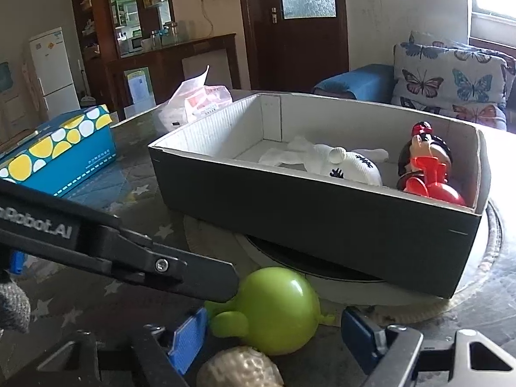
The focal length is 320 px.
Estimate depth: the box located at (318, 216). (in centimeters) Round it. 22 centimeters
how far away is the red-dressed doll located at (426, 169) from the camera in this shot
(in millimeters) 205 millimeters
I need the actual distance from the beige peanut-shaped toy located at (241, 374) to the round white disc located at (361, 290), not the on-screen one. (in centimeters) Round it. 12 centimeters
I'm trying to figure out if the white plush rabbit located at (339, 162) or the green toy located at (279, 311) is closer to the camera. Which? The green toy
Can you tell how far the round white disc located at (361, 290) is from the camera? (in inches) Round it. 9 inches
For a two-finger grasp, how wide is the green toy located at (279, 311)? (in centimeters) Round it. 4 centimeters
